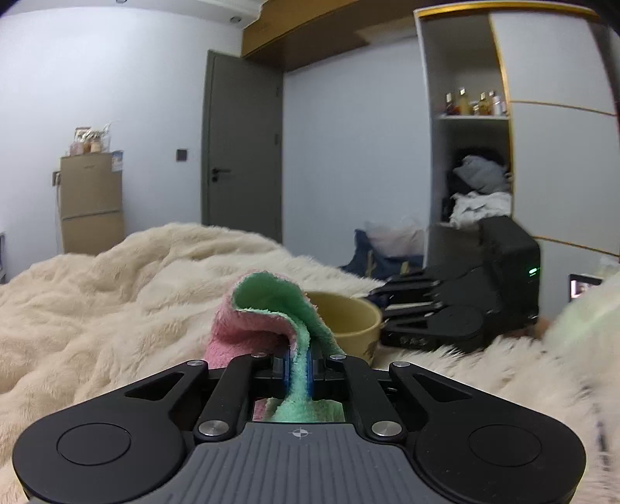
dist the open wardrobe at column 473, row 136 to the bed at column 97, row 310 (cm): 176
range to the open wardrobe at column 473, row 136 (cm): 122
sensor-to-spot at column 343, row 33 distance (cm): 149
